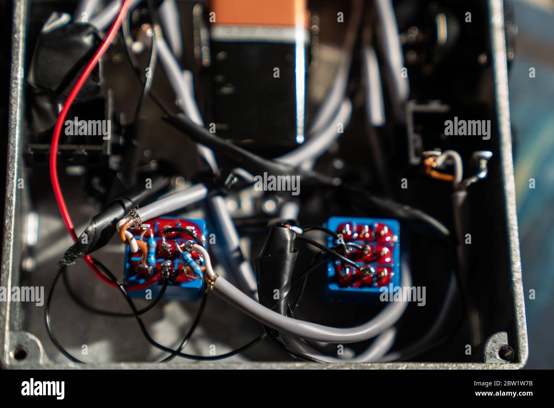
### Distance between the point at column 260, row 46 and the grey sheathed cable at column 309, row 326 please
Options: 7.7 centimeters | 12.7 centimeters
7.7 centimeters

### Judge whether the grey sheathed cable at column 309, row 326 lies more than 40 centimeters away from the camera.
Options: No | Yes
No

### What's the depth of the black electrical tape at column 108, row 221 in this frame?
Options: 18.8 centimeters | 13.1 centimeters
18.8 centimeters

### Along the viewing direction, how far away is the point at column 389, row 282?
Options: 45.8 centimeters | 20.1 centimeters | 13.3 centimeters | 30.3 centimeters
20.1 centimeters

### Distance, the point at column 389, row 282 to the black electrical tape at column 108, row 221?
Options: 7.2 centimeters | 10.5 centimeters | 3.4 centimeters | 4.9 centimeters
7.2 centimeters

